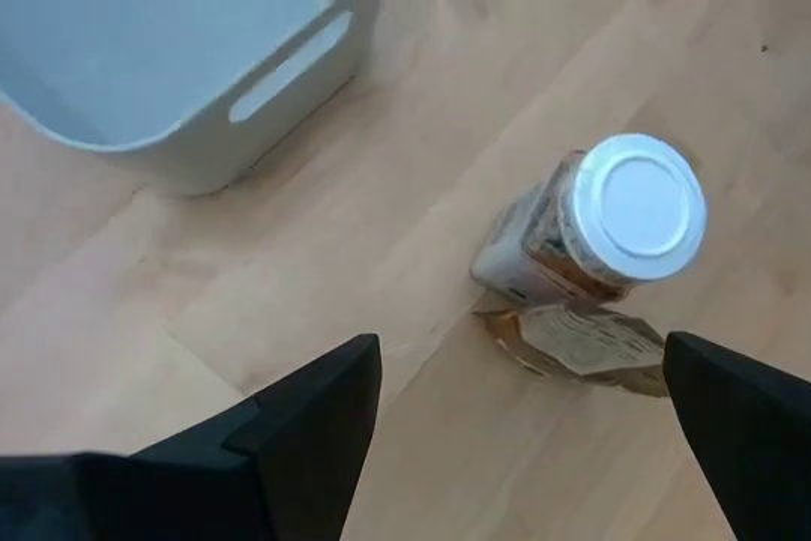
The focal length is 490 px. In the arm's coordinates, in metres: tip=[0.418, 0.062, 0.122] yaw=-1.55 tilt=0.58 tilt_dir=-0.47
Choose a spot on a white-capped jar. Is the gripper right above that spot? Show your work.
White-capped jar: at (599, 233)
Spot straight below the gripper: (417, 357)
Error right in the picture ≈ 0.032 m
Error up in the picture ≈ 0.035 m
Picture right, in the arm's axes = (cos(yaw), sin(yaw)) = (cos(-1.55), sin(-1.55)) = (0.021, -1.000)
Picture up, in the arm's axes = (-sin(yaw), cos(yaw)) = (1.000, 0.021)
Move = error right * picture right + error up * picture up = 0.032 * (0.021, -1.000) + 0.035 * (1.000, 0.021) = (0.036, -0.031) m
Target = tip + move = (0.418, 0.062) + (0.036, -0.031) = (0.454, 0.031) m
Distance to move = sqrt(0.036^2 + (-0.031)^2) = 0.048 m
Lined up (within 0.02 m)? 0.048 >= 0.02, so no
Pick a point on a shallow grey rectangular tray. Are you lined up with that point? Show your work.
Shallow grey rectangular tray: at (165, 83)
Spot straight below the gripper: (417, 357)
Error right in the picture ≈ -0.113 m
Error up in the picture ≈ 0.117 m
Picture right, in the arm's axes = (cos(yaw), sin(yaw)) = (cos(-1.55), sin(-1.55)) = (0.021, -1.000)
Picture up, in the arm's axes = (-sin(yaw), cos(yaw)) = (1.000, 0.021)
Move = error right * picture right + error up * picture up = -0.113 * (0.021, -1.000) + 0.117 * (1.000, 0.021) = (0.115, 0.115) m
Target = tip + move = (0.418, 0.062) + (0.115, 0.115) = (0.533, 0.177) m
Distance to move = sqrt(0.115^2 + 0.115^2) = 0.163 m
Lined up (within 0.02 m)? 0.163 >= 0.02, so no
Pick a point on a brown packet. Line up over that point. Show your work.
Brown packet: at (574, 340)
Spot straight below the gripper: (417, 357)
Error right in the picture ≈ 0.040 m
Error up in the picture ≈ 0.006 m
Picture right, in the arm's axes = (cos(yaw), sin(yaw)) = (cos(-1.55), sin(-1.55)) = (0.021, -1.000)
Picture up, in the arm's axes = (-sin(yaw), cos(yaw)) = (1.000, 0.021)
Move = error right * picture right + error up * picture up = 0.040 * (0.021, -1.000) + 0.006 * (1.000, 0.021) = (0.007, -0.040) m
Target = tip + move = (0.418, 0.062) + (0.007, -0.040) = (0.425, 0.022) m
Distance to move = sqrt(0.007^2 + (-0.040)^2) = 0.041 m
Lined up before the move (within 0.02 m)? 0.041 >= 0.02, so no
